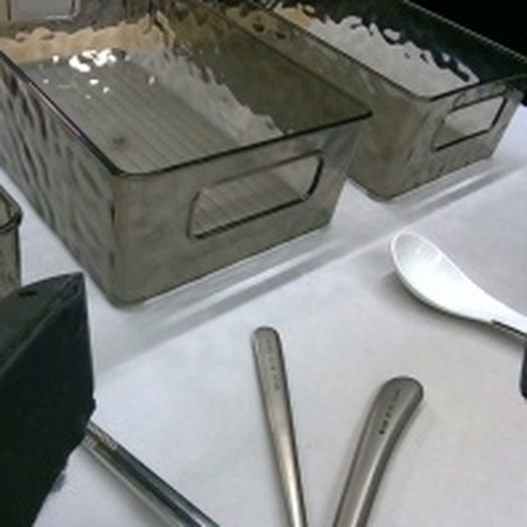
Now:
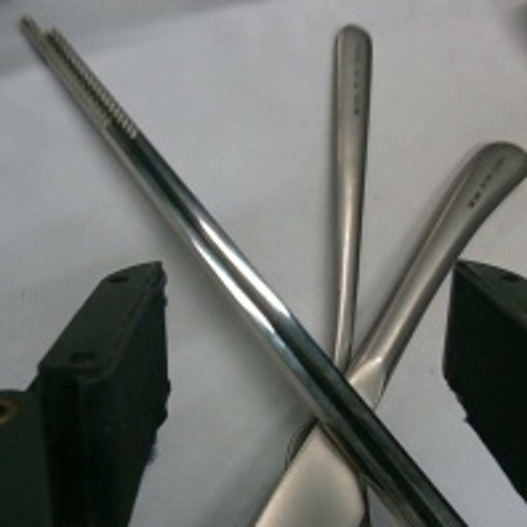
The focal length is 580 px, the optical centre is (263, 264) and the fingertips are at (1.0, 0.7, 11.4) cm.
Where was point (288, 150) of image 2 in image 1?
[232, 428]
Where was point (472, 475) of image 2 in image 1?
out of view
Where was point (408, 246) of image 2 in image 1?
[343, 477]
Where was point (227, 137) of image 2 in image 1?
[185, 431]
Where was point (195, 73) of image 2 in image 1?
[154, 391]
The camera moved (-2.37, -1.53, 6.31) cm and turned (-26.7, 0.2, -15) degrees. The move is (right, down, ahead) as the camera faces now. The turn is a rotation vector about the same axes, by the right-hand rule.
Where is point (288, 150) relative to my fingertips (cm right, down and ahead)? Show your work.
Same point in image 1: (232, 428)
Lens distortion: small
Without the rotation = (232, 428) rotated by (26.7, -0.2, 15) degrees = (225, 142)
Disparity in x = 225 − 288 = -63 px
Pixels from centre = 225 − 263 = -38 px
Depth = (focal length × move right − pixels from centre × move ahead) / disparity = (580 × (-2.37) − (-38) × 6.31) / (-63) = (-1374.6 − (-239.78)) / (-63) = -1134.82 / (-63) = 18.0 cm
Right of the camera = (x − centre x) × depth / focal length = (288 − 263) × 18.0 / 580 = 0.8 cm
Down from the camera = (y − centre y) × depth / focal length = (150 − 264) × 18.0 / 580 = -3.5 cm
Offset = (right, down, depth) − fingertips = (0.8, -3.5, 18.0) − (1.0, 0.7, 11.4) = (-0.2, -4.2, 6.6) cm
Would closing now pinch that exact spot? no
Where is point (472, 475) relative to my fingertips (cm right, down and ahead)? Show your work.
Same point in image 1: out of view, so can't triangulate
Estimated depth ≈ 16.8 cm
Right of the camera = (x − centre x) × depth / focal length = (472 − 263) × 16.8 / 580 = 6.1 cm
Down from the camera = (y − centre y) × depth / focal length = (475 − 264) × 16.8 / 580 = 6.1 cm
Offset = (right, down, depth) − fingertips = (6.1, 6.1, 16.8) − (1.0, 0.7, 11.4) = (5.1, 5.4, 5.4) cm
Would closing now pinch that exact spot? no
